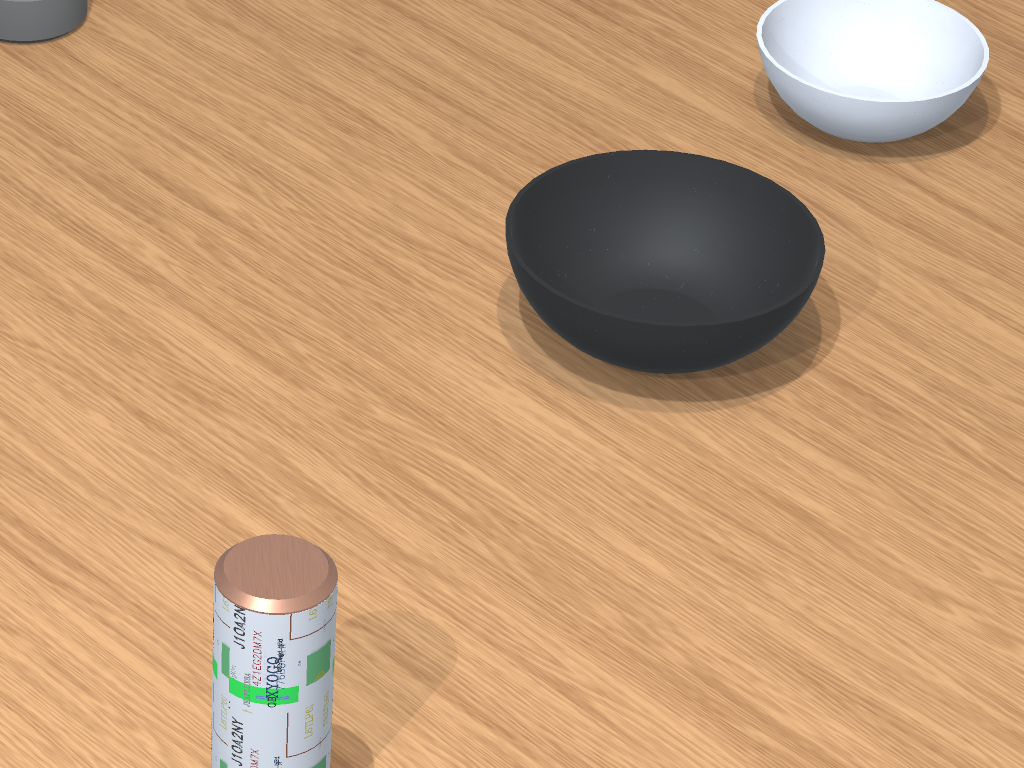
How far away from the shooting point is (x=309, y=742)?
4.978 feet

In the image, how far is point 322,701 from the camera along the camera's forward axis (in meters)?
1.51

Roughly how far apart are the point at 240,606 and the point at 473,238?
0.52 meters

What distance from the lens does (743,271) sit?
1.91m

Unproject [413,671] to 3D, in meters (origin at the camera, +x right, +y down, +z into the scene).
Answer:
(-0.047, 0.136, 1.641)

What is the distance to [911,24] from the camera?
2.11 m

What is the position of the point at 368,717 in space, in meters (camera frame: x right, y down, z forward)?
(-0.067, 0.155, 1.613)

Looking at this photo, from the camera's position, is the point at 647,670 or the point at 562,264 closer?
the point at 647,670

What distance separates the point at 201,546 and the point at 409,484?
11.7 cm

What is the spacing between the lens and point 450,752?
1596 mm

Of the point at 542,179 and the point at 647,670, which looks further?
the point at 542,179

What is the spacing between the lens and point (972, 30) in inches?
81.74

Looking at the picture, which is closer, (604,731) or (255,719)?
(255,719)

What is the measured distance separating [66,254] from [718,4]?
0.49m

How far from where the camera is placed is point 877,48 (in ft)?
6.94

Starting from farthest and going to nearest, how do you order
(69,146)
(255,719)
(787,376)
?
(69,146) → (787,376) → (255,719)

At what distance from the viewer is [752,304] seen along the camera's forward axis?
1.89 meters

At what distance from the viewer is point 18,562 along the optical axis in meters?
1.69

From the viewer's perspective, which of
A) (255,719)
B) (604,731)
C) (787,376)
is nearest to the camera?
(255,719)

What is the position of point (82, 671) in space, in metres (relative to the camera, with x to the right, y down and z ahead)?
(-0.201, 0.135, 1.627)

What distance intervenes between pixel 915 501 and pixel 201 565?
36.7 centimetres

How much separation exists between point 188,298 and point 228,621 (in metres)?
0.43

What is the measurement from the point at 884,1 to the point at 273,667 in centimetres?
79.1
